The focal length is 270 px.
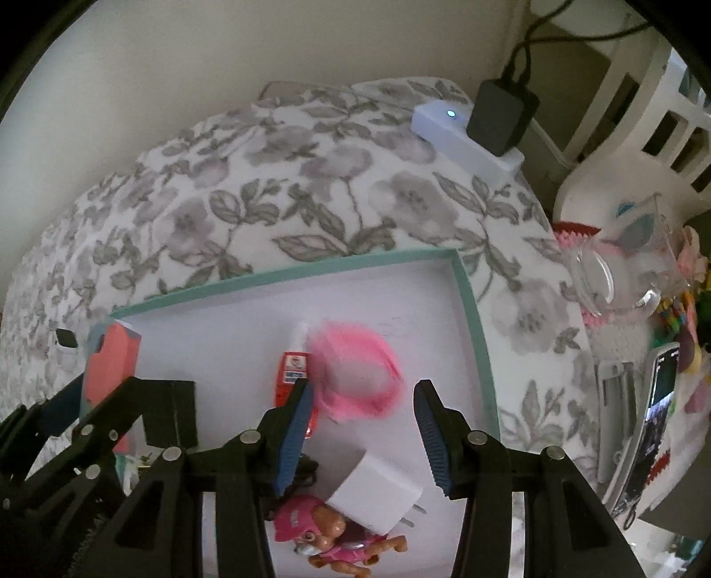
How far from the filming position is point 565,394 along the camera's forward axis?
0.161m

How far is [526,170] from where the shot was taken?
25.2 centimetres

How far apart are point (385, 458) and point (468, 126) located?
271 millimetres

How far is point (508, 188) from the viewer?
0.214 m

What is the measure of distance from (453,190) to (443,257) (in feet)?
0.285

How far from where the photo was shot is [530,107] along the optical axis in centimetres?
13.7

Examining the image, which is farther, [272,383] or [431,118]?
[431,118]

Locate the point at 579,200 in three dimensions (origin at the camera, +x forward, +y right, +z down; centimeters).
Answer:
(18.4, 21.2, -10.9)

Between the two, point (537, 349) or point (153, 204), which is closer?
point (537, 349)

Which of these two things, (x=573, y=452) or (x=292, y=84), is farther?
(x=292, y=84)

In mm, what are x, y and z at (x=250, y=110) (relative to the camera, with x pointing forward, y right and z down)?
(266, -143, -266)

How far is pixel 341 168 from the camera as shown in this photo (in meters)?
0.223

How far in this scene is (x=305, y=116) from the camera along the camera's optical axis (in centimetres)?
25.2

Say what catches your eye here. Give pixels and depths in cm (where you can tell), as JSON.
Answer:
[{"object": "red bottle", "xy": [291, 369], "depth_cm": 15.6}, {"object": "white power strip", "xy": [462, 134], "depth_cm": 19.8}, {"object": "tray", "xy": [311, 266], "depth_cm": 16.7}, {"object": "white charger plug", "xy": [378, 494], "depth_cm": 12.8}, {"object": "phone", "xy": [658, 409]}, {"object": "case", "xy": [111, 369]}]

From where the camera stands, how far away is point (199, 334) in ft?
0.603

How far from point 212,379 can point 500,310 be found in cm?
21.6

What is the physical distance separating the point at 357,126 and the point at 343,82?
12.7cm

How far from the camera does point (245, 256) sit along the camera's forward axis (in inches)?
8.01
